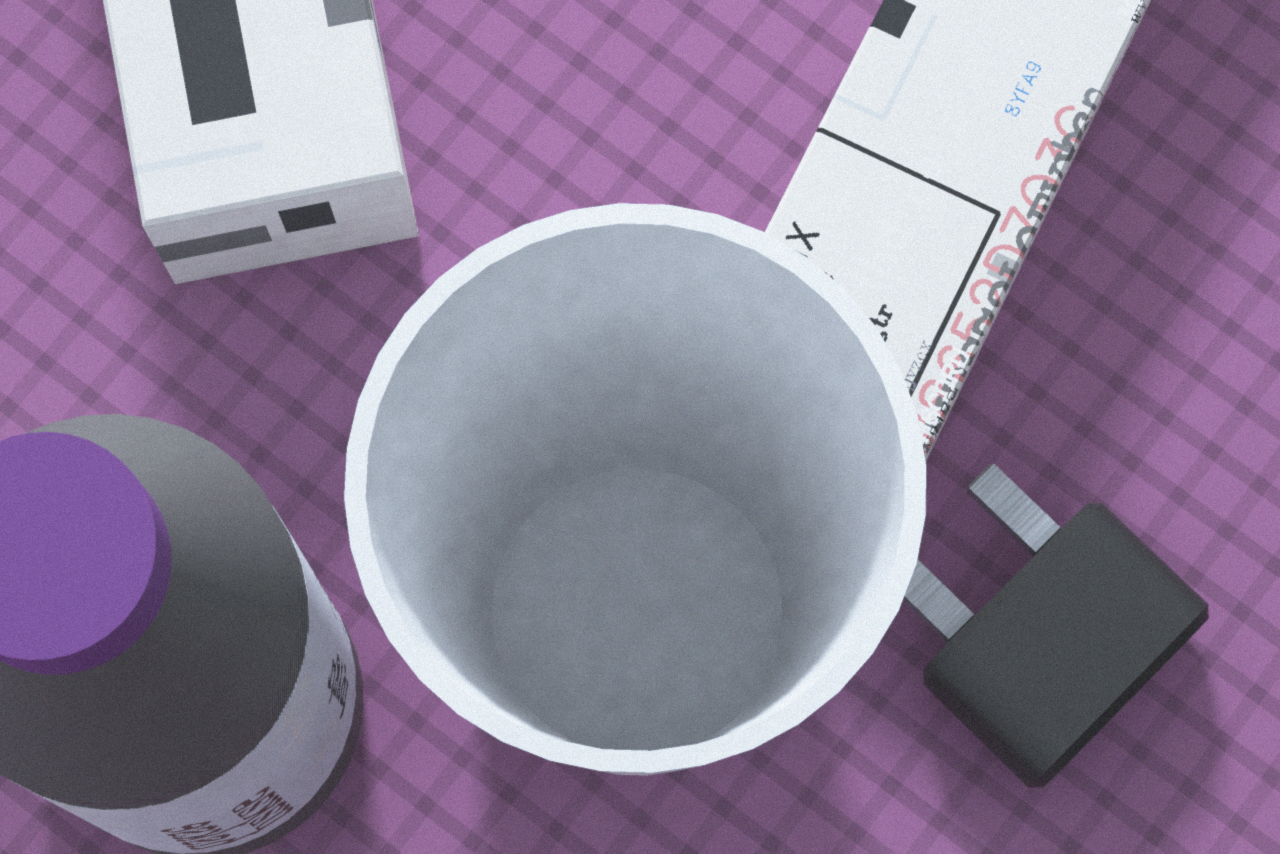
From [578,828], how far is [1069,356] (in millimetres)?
124

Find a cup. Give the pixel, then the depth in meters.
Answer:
[635, 488], 0.527 meters

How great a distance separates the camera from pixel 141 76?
1.671 ft

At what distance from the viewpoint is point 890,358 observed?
1.375 feet

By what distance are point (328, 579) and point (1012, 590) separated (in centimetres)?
12.2

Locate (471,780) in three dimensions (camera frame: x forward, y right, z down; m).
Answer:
(0.519, -0.030, 0.062)

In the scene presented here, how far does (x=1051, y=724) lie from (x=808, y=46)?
5.40 inches

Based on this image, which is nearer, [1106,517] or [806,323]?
[806,323]

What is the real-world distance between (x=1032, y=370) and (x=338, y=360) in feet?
0.42

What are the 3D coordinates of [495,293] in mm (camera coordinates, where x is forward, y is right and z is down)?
(432, -21, -20)

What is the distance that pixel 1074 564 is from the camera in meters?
0.51

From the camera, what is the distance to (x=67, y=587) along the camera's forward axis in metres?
0.38

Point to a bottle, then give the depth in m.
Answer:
(164, 641), 0.398 m

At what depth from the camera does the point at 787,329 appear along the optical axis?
441mm

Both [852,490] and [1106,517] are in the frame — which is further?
[1106,517]

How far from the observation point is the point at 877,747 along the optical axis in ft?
1.71

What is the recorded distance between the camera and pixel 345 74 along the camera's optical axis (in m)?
0.51

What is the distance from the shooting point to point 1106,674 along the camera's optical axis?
0.50m

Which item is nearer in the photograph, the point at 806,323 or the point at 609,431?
the point at 806,323
